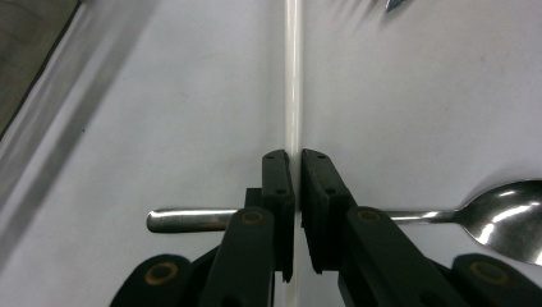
The surface at (37, 209) sits 11.5 centimeters from the camera.
The depth of the metal spoon seen at (505, 214) is 11.5 centimeters.
Relative to the camera, the white stick seen at (293, 77) sits at a depth of 11.6 centimeters.
